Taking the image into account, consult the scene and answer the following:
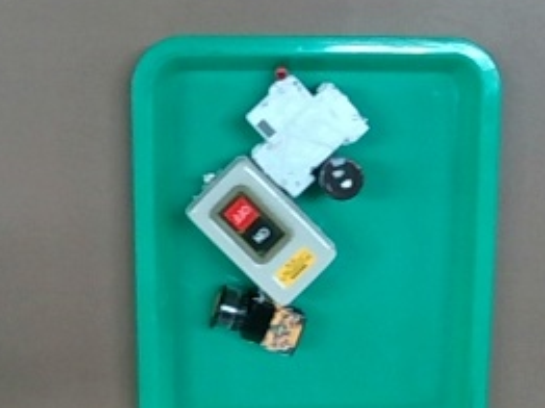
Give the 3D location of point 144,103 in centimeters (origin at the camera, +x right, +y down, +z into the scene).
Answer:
(-8.9, -7.0, 55.8)

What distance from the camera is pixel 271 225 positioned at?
556 mm

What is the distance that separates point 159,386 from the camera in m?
0.592

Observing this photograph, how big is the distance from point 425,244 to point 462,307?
0.181 feet

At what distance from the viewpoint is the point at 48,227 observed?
595mm

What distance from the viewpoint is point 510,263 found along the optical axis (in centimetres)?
62.9

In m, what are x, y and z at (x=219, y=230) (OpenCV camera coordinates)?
(-0.037, 0.018, 0.552)

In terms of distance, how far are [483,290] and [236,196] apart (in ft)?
0.660

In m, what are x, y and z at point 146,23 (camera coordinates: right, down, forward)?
(-0.091, -0.129, 0.579)

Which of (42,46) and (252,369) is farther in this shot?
(252,369)

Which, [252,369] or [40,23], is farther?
[252,369]

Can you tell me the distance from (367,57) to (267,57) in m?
0.072

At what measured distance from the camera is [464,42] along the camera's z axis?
57.8 cm

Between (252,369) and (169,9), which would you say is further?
(252,369)

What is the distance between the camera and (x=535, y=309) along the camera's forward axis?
25.06 inches

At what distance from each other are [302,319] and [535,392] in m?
0.206

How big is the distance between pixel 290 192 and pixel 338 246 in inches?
2.74

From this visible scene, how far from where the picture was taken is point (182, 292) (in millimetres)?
607

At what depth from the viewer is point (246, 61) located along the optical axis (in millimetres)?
574

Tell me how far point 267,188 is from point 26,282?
19.9cm

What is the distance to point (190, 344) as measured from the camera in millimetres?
616
